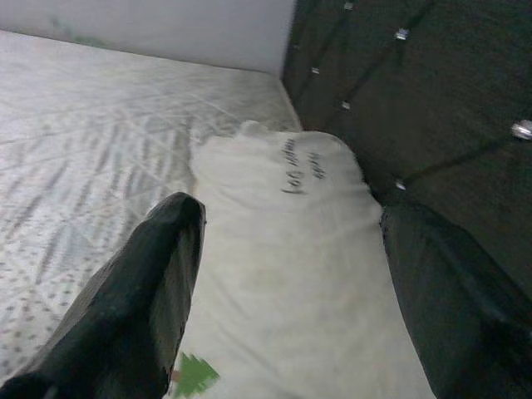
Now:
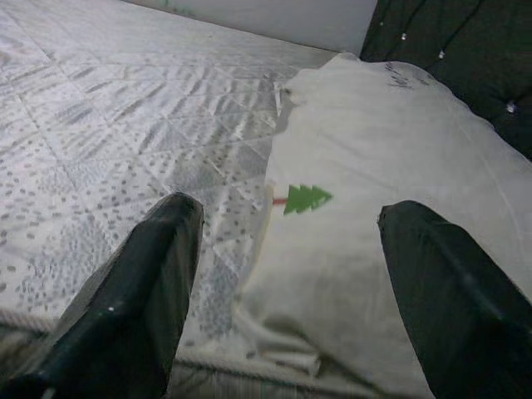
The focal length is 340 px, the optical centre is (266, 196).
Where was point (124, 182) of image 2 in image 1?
[16, 334]
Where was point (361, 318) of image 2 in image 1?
out of view
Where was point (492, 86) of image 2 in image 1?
[385, 161]
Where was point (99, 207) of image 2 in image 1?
out of view
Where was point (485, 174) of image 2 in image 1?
[357, 328]
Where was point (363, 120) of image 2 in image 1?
[252, 257]
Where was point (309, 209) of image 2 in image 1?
[196, 392]
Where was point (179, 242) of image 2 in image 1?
on the gripper
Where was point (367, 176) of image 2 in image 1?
[250, 346]
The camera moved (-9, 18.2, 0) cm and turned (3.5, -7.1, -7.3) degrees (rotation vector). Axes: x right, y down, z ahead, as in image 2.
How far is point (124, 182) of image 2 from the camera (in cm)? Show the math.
Match in image 1: (16, 334)
Lens distortion: small
Corrected for the turn = (16, 334) rotated by (-3.5, 7.1, 7.3) degrees = (56, 318)
Disparity in y = 318 - 182 = 136 px
Pixels from centre = 318 - 196 = 122 px
Depth = (focal length * move down - pixels from centre * move ahead) / disparity = (340 * 18.2 - 122 * 0) / 136 = (6188 - 0) / 136 = 6188 / 136 = 45.5 cm
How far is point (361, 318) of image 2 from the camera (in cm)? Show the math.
Match in image 1: out of view, so can't triangulate
Depth by eye ≈ 26.9 cm
